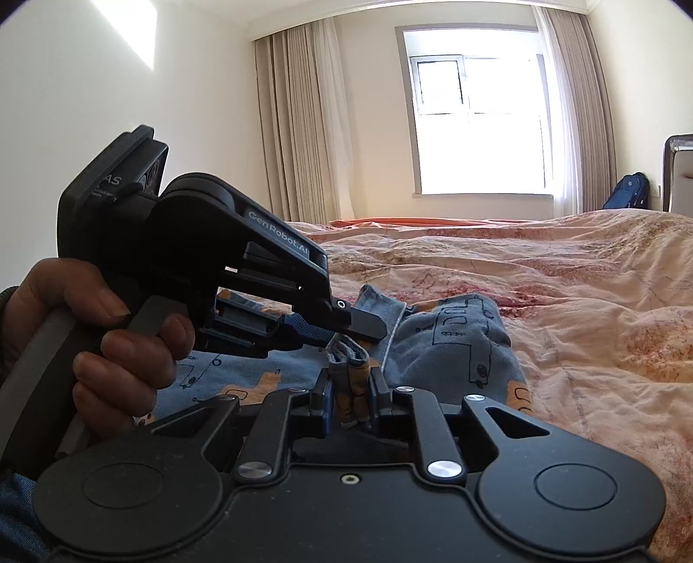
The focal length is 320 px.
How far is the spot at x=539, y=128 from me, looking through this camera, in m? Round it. The depth is 2.68 m.
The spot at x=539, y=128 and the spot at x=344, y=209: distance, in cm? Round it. Around 232 cm, point to point.
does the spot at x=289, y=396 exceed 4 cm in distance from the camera Yep
